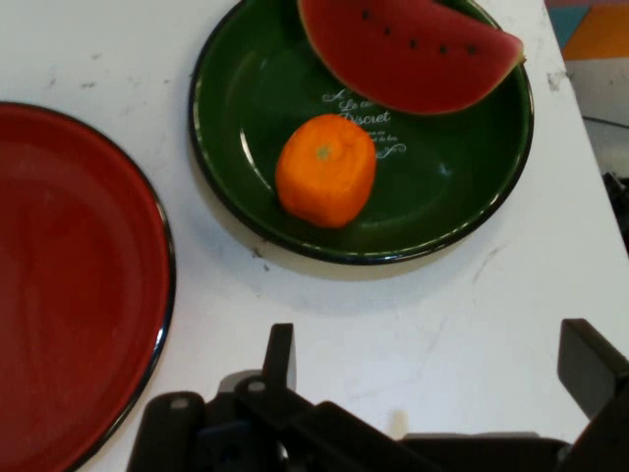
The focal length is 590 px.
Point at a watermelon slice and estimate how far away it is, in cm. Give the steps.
Pixel: (409, 55)
Endpoints: (319, 57), (523, 57)
Apparent size = 523 - 319 = 204 px
Physical size ≈ 13.3 cm
Depth = focal length * physical size / apparent size = 590 * 13.3 / 204 = 38.5 cm
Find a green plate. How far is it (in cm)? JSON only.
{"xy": [442, 187], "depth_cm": 39.7}
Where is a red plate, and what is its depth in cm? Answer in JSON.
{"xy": [70, 275], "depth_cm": 36.6}
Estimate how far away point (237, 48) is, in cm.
41.3
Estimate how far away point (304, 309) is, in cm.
36.9
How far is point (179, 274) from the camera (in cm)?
37.5
